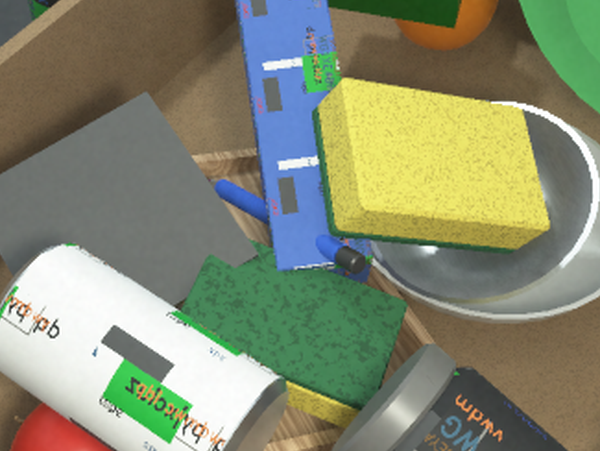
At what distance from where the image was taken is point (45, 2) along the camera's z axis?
0.679m

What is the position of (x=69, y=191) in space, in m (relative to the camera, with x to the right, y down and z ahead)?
(-0.117, -0.017, 0.535)

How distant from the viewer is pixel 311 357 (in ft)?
1.648

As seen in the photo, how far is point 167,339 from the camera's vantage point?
440 mm

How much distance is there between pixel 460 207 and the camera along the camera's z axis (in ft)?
1.726

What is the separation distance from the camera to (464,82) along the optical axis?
2.481ft

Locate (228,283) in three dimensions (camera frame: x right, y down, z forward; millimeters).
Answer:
(-35, 28, 517)

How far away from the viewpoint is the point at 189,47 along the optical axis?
0.754 meters

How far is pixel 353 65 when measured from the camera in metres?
0.766

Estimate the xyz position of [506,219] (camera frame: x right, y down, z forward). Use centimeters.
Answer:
(10.1, -0.3, 53.7)

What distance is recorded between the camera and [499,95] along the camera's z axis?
0.748 m

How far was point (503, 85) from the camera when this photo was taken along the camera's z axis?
0.754 m
